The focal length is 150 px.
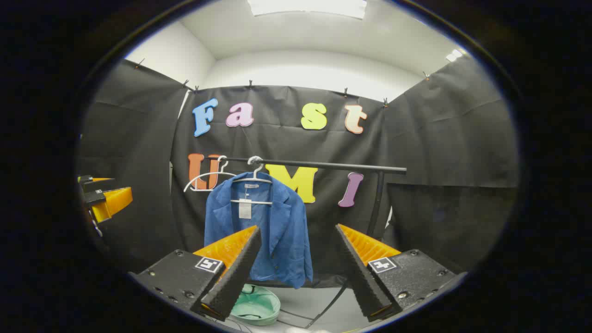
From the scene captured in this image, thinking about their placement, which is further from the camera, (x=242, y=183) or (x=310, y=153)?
(x=310, y=153)

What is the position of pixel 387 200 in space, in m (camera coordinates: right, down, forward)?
(0.724, 0.274, 1.003)

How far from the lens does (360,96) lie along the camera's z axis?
1150 millimetres

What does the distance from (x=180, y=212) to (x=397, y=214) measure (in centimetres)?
166.9

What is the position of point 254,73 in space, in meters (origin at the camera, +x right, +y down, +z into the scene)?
(-0.465, -1.207, 1.267)

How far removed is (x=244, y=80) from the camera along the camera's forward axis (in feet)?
4.040

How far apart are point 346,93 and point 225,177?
128.8cm

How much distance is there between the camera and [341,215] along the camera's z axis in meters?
1.061

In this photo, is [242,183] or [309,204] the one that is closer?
[242,183]

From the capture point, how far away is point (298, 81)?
1271 mm

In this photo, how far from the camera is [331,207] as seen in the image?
41.29 inches

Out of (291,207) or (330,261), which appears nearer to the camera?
(291,207)

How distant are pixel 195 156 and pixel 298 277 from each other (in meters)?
1.078

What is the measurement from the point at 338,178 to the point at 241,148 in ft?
2.425

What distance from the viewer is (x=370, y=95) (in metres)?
1.208

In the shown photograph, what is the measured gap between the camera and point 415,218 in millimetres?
707

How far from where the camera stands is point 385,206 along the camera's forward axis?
3.308ft
